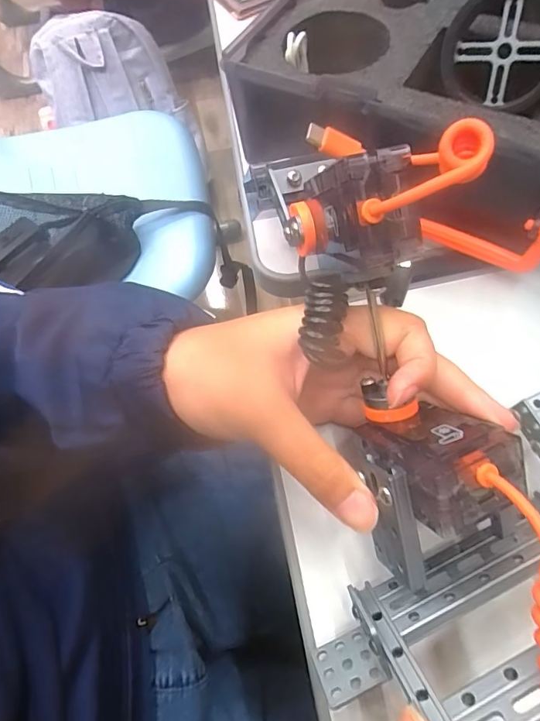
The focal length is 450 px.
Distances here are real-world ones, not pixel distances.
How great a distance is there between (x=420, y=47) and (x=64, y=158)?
0.709 m

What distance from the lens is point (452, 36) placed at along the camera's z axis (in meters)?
0.245

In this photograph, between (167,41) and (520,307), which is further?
(167,41)

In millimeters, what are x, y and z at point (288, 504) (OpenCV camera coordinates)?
(9, 69, 221)

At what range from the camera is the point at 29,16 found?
1425 mm

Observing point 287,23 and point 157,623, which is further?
point 157,623

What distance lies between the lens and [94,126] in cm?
75.0

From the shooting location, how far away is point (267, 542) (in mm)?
377

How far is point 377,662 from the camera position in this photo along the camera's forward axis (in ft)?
0.591

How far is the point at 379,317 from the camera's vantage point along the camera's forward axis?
191 mm

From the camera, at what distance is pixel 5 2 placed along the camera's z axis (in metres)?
1.396

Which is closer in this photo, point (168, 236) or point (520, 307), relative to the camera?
point (520, 307)

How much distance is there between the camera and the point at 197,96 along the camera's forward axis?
1.240 metres

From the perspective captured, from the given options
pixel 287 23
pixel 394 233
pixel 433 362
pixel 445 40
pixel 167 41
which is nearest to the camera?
pixel 394 233

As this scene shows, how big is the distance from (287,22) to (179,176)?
604 mm

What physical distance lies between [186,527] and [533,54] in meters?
0.390

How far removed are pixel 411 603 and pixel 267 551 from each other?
21.3cm

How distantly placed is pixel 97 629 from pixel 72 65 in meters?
0.969

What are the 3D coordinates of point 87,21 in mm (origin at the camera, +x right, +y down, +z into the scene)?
(-345, -643, 847)

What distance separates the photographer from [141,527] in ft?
1.151

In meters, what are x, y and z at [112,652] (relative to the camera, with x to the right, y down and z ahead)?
(-0.096, 0.178, 0.289)

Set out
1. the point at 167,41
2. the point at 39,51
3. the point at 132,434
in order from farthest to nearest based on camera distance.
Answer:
the point at 167,41, the point at 39,51, the point at 132,434

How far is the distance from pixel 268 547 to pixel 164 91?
0.954 metres
